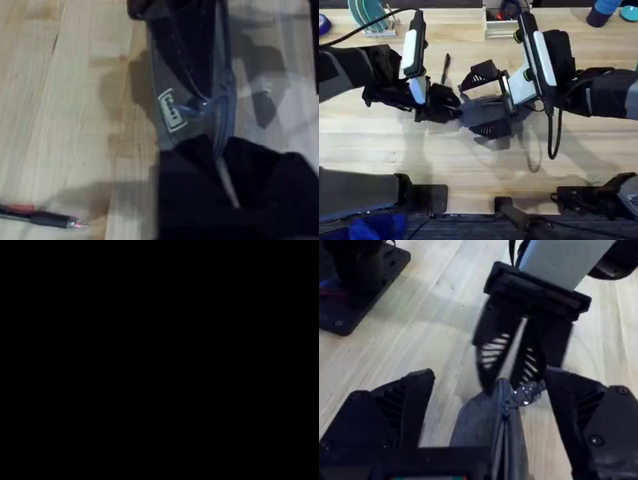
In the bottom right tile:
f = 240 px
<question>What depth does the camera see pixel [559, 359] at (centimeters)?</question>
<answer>24 centimeters</answer>
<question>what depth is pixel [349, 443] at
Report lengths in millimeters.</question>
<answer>109 millimeters</answer>
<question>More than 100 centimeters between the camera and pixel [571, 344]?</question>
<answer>nope</answer>
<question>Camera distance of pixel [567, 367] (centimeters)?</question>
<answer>38 centimeters</answer>
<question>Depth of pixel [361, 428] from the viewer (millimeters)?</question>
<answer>117 millimeters</answer>
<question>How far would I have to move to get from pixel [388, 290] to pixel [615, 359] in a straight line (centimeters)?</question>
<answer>40 centimeters</answer>
